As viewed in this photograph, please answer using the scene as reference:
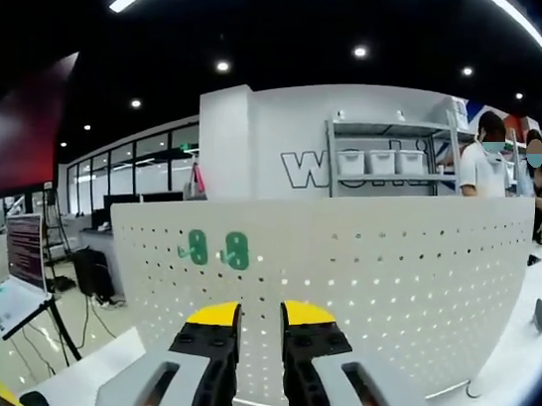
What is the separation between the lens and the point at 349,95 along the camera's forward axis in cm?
242.3

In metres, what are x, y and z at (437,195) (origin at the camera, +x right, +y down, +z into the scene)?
(2.233, -0.111, 2.161)

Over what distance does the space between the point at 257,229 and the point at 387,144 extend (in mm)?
2721

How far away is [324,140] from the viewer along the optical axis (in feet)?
8.306

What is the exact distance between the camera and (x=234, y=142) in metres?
2.488

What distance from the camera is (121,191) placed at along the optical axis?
387.3 centimetres

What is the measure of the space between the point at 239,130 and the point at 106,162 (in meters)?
3.961

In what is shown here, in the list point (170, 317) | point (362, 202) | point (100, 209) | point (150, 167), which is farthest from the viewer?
point (150, 167)

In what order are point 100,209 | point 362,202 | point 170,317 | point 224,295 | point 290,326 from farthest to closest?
point 100,209
point 170,317
point 224,295
point 362,202
point 290,326

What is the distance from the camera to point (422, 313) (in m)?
0.181

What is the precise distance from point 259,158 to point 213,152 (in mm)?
603

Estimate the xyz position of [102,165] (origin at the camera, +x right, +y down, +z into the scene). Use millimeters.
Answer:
(-4242, -977, 3997)

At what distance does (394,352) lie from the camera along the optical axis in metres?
0.191

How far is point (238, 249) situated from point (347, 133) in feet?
7.836

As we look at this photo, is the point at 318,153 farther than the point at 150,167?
No

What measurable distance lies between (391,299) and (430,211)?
10.5 centimetres

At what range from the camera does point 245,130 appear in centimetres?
245.5

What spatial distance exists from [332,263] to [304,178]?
2465 millimetres

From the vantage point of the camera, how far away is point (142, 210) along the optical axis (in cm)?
26.1

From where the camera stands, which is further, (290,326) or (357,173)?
(357,173)

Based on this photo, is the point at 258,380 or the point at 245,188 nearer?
the point at 258,380

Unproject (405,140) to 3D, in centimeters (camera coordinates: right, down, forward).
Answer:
(178.8, -82.4, 227.7)

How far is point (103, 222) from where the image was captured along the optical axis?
6.495 feet
